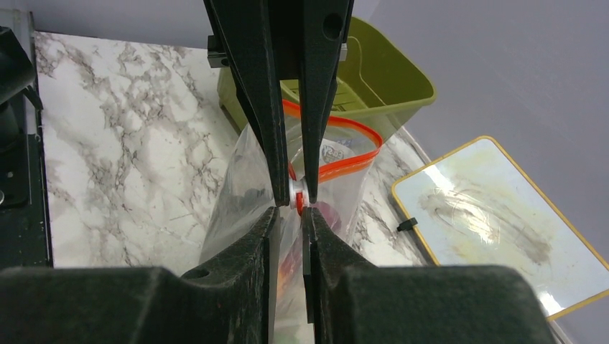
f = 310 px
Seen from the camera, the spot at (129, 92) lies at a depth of 50.8 centimeters.
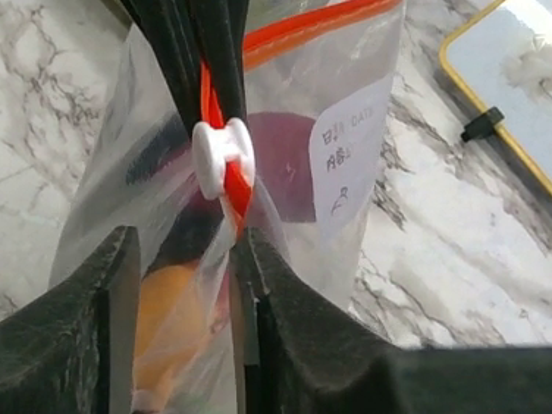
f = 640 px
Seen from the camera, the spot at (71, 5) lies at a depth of 50.8 centimeters.
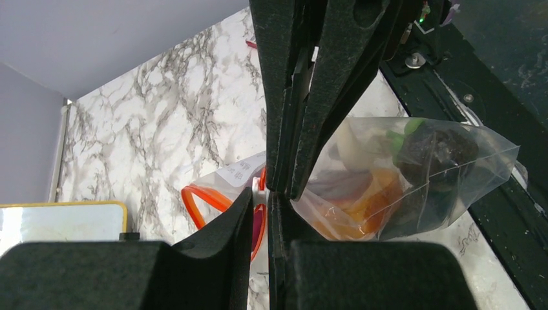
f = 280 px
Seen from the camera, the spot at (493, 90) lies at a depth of 37.9 centimeters.
